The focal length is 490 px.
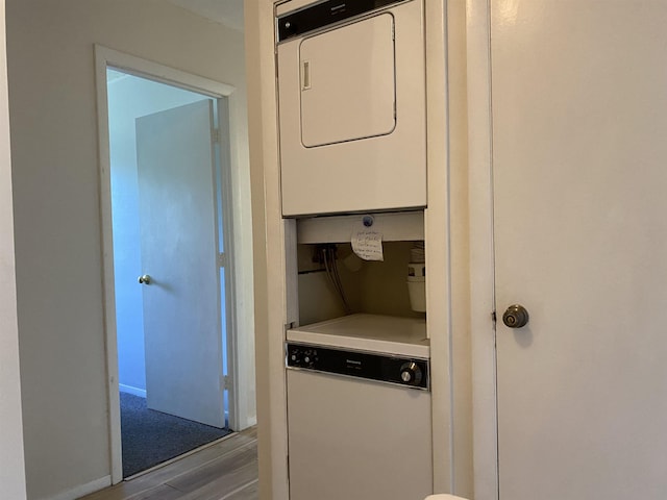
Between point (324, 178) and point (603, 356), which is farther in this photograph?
point (324, 178)

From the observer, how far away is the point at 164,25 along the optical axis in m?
2.91

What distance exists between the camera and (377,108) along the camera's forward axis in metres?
1.43

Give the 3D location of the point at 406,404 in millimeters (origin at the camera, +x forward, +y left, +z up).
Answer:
(1411, -210, -443)

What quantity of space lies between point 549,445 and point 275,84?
1.35 m

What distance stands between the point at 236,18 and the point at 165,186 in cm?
123

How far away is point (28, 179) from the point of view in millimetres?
2318

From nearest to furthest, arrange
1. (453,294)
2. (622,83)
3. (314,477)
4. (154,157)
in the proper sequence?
1. (622,83)
2. (453,294)
3. (314,477)
4. (154,157)

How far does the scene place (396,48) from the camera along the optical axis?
1392mm

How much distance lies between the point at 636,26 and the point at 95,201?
2.45 meters

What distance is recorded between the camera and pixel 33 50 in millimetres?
2328

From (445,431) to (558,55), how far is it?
0.99 metres

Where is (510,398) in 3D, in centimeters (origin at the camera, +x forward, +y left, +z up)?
(125, -45, -38)

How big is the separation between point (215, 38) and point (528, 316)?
9.21 ft

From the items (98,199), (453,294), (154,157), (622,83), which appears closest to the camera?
(622,83)

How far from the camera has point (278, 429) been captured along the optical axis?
5.66 feet

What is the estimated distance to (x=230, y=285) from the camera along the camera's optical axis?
324 centimetres

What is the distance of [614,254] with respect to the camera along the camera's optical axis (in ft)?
3.63

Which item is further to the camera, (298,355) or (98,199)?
(98,199)

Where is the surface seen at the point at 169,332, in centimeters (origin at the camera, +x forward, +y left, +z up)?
(344, 115, -58)

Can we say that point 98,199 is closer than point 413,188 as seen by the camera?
No

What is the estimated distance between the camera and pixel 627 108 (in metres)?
1.08

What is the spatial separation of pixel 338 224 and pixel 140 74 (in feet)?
6.06
